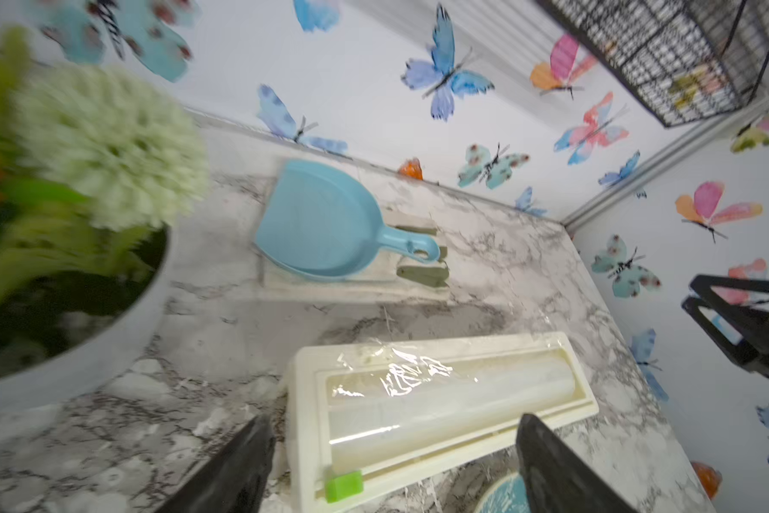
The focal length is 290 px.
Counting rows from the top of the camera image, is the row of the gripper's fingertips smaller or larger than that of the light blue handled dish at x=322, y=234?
larger
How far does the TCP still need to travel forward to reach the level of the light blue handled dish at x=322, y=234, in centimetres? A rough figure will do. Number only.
25
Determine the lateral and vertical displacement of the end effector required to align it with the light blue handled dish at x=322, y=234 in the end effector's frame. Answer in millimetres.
left by 79 and down by 38
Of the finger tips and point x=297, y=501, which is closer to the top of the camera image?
the finger tips
